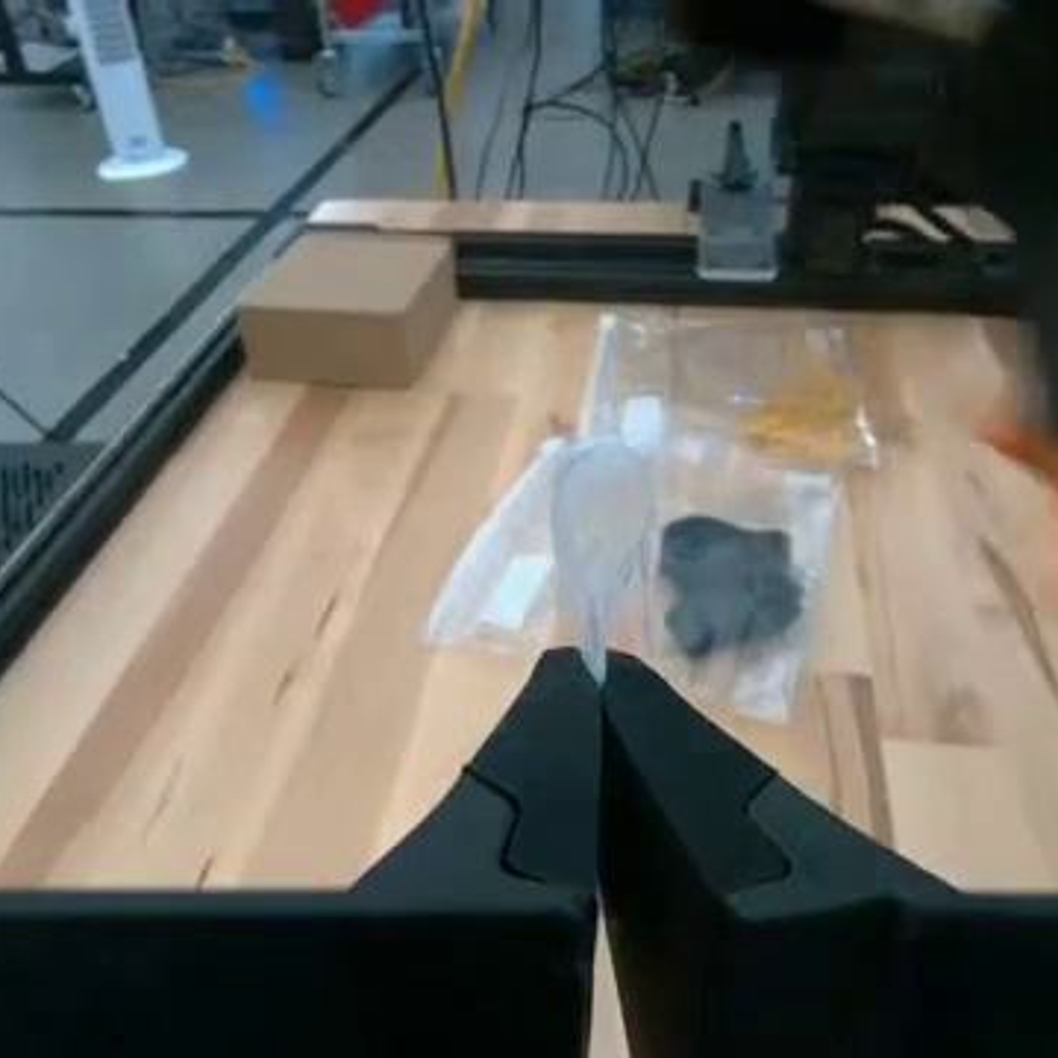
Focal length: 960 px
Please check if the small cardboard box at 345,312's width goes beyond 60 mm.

Yes

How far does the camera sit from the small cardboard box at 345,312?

21.6 in.

